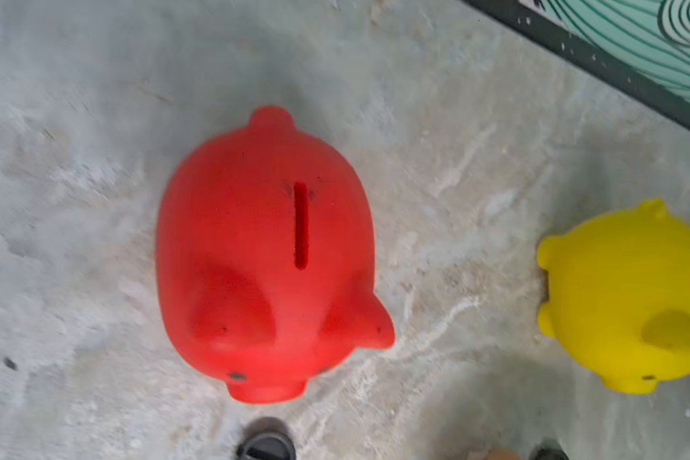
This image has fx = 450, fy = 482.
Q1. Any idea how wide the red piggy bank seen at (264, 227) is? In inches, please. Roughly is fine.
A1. About 4 in.

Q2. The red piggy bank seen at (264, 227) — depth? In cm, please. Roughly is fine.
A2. About 18 cm.

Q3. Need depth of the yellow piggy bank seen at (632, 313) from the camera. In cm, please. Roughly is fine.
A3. About 28 cm.

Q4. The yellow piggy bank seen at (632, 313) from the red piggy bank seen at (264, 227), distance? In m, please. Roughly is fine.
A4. About 0.24 m.

